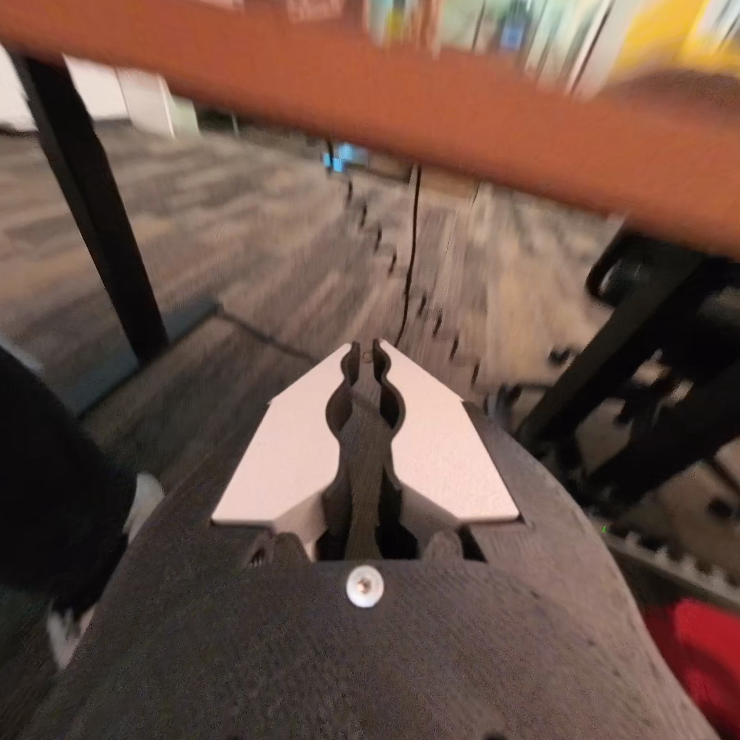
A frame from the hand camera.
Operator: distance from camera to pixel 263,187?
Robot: 2173 millimetres.
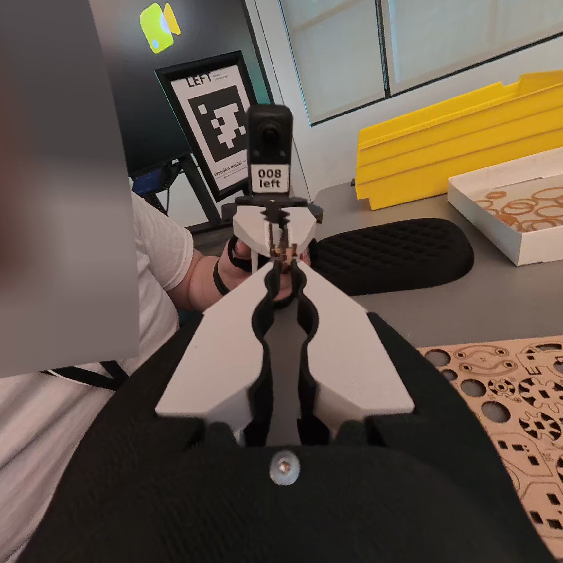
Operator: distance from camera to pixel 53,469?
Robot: 225 millimetres.
